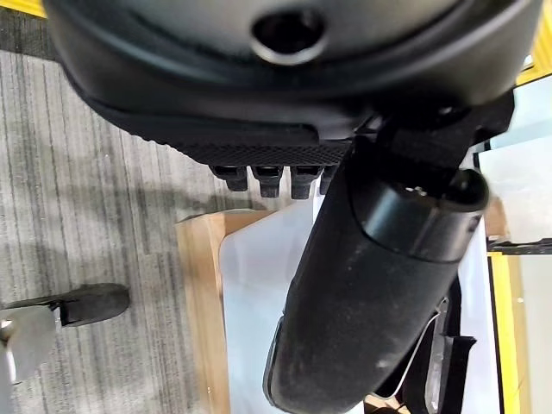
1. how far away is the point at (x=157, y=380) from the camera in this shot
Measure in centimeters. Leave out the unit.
53.6
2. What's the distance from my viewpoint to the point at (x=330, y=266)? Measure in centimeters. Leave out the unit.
7.0
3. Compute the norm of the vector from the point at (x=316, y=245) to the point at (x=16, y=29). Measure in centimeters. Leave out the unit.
72.6
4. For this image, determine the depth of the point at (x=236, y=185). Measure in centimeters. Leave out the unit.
17.0
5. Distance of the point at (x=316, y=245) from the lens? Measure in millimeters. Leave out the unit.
74
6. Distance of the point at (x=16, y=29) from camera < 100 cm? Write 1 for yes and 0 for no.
1
